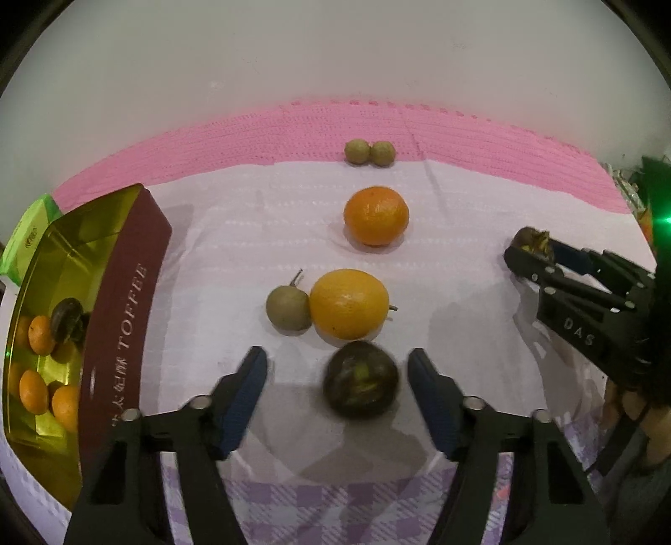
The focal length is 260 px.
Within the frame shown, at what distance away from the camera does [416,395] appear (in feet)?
0.33

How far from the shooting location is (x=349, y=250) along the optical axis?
0.17 metres

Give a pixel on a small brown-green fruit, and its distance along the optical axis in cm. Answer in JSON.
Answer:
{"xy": [288, 308], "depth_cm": 12.7}

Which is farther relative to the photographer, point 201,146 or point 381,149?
point 201,146

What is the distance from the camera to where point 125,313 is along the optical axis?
118mm

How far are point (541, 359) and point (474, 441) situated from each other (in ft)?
0.38

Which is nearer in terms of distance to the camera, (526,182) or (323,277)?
(323,277)

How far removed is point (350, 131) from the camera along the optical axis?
252 millimetres

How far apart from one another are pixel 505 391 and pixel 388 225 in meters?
0.12

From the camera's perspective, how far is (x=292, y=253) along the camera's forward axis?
0.551ft

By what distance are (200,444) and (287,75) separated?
372 mm

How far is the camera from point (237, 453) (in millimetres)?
105

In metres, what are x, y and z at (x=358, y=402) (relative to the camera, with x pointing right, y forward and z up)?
(0.010, 0.104, -0.052)

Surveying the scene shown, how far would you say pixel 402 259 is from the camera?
0.17 m

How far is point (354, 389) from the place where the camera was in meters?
0.10

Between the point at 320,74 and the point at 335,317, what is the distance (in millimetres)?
318

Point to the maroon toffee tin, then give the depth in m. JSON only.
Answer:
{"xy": [126, 319], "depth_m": 0.119}

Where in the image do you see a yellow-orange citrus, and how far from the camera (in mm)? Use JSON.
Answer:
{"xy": [349, 304], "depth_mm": 117}

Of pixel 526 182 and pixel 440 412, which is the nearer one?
pixel 440 412

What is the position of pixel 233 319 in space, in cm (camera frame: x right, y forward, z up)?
(-6.1, 14.4, -2.1)
